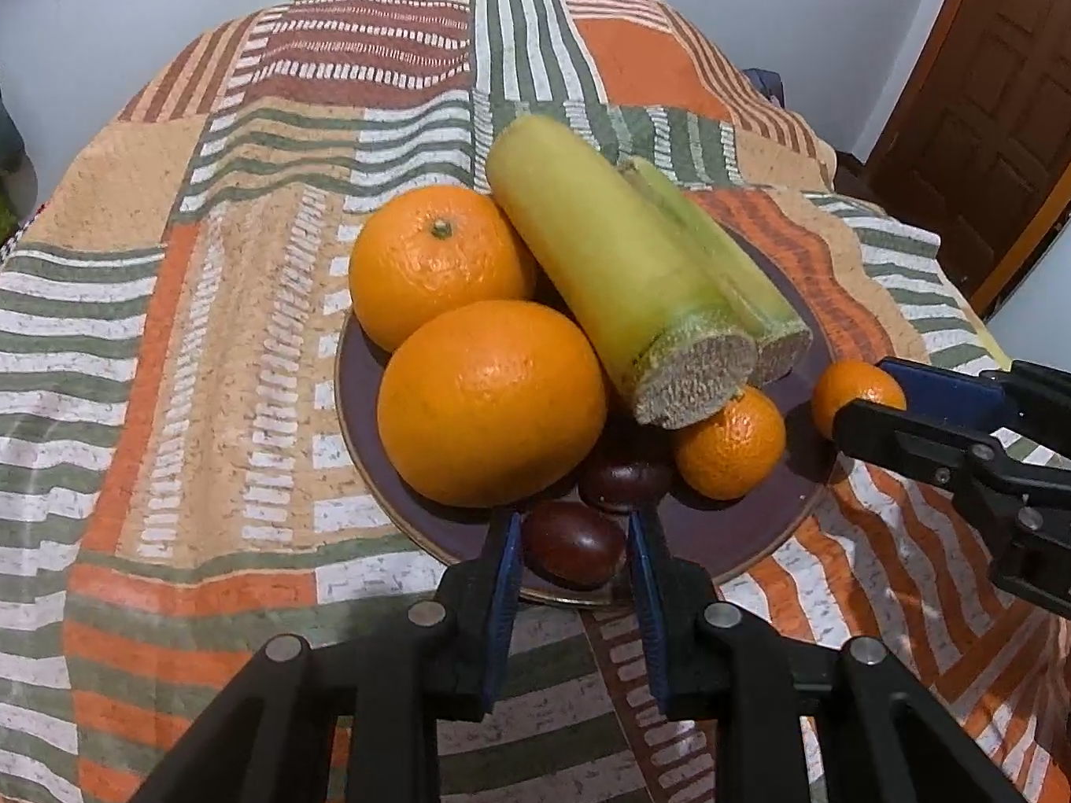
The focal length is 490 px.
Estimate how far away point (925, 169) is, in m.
1.431
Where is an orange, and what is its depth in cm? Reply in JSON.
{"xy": [493, 399], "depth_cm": 10.9}
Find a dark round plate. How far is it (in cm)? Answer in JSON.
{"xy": [725, 537], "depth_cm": 14.2}
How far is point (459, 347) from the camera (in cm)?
11.0
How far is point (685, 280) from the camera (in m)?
0.109
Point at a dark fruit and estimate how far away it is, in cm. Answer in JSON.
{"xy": [572, 547], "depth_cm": 12.2}
